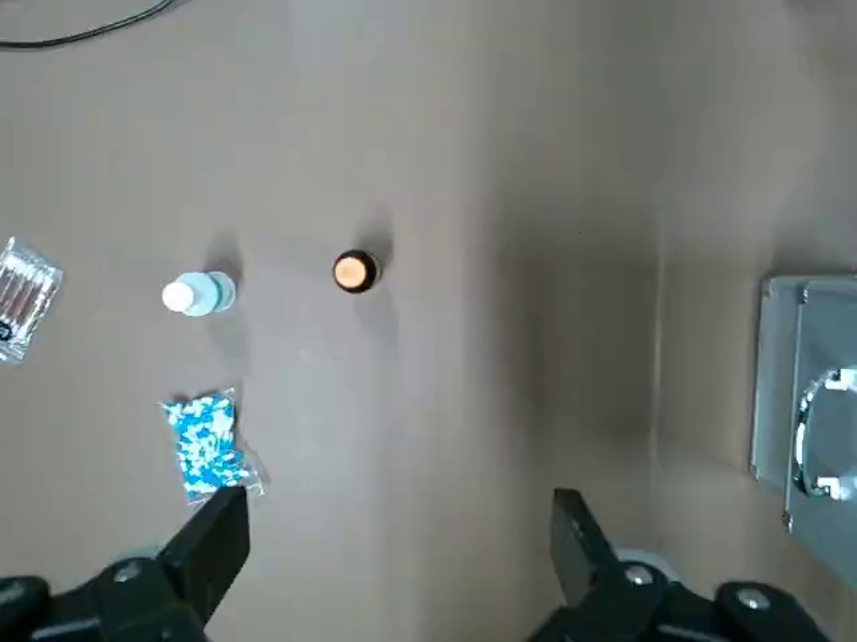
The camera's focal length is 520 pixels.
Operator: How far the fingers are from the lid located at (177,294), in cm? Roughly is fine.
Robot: About 43 cm from the lid located at (177,294).
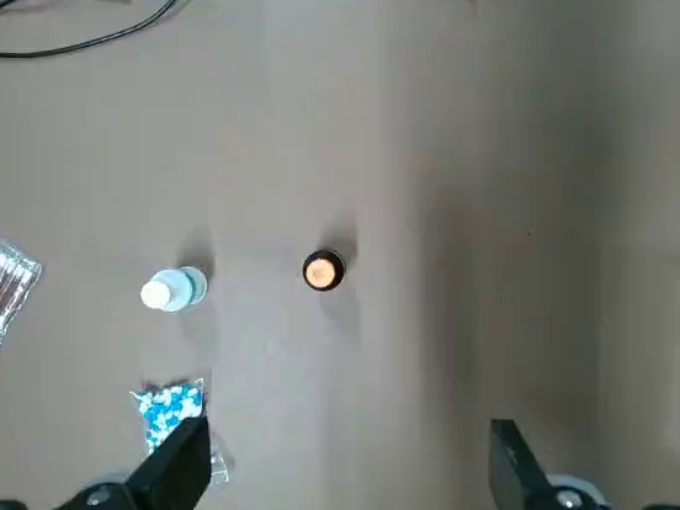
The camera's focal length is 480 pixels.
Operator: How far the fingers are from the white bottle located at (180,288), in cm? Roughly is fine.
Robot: About 41 cm from the white bottle located at (180,288).
